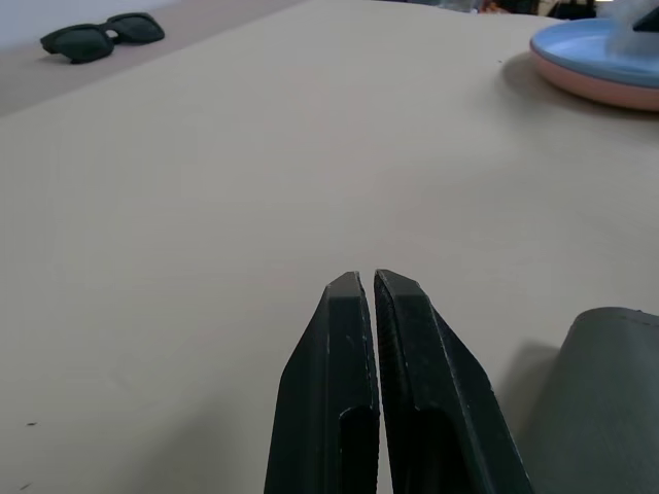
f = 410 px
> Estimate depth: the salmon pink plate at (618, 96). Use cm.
31.2 centimetres
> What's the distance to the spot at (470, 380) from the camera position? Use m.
0.064 metres
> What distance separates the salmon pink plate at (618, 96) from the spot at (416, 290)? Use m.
0.336 metres
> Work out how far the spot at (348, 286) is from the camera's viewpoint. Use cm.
8.6 centimetres
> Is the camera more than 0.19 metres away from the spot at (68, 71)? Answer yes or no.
yes
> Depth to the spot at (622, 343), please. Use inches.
5.4 inches
